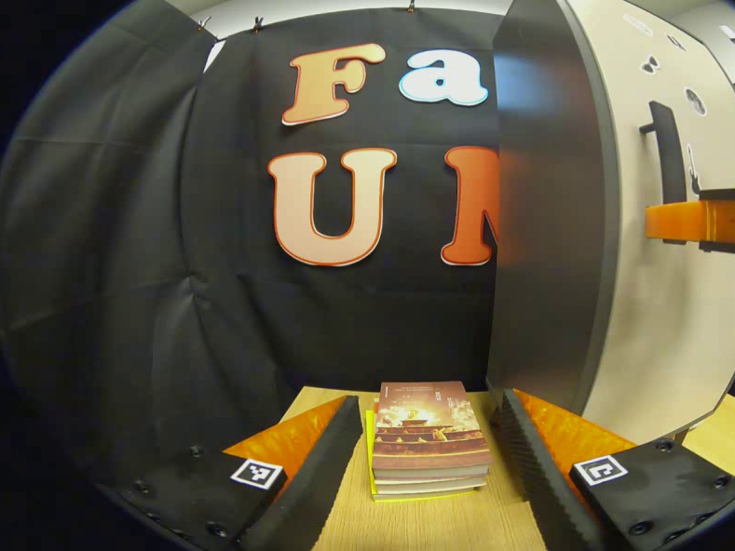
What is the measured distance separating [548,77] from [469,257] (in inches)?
19.63

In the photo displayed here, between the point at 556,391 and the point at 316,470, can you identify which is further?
the point at 556,391

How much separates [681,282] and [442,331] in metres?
0.60

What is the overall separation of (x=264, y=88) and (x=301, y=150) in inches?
12.05

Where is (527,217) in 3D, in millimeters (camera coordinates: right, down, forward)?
(232, -97, 383)

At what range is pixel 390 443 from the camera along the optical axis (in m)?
0.40

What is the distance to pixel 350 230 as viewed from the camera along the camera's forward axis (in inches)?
28.66

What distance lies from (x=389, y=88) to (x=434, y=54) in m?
0.21

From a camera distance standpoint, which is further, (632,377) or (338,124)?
(338,124)

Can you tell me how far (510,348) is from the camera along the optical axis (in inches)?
17.42

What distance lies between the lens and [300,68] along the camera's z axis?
0.69m

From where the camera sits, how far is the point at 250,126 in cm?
73.1

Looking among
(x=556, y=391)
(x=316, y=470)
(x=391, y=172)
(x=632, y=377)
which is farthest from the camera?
(x=391, y=172)

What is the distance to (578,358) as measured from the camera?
8.94 inches

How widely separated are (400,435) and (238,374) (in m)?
0.63

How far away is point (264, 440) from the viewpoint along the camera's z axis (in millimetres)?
98

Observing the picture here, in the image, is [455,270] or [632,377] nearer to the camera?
[632,377]

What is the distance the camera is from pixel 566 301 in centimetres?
26.5

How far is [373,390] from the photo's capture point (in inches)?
31.88

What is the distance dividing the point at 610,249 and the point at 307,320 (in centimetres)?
73.4

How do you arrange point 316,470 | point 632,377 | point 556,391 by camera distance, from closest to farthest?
point 316,470 < point 632,377 < point 556,391

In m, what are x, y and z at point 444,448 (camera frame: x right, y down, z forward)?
(0.102, 0.301, 0.372)

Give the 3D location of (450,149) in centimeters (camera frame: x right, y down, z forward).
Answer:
(19.5, -35.8, 65.8)
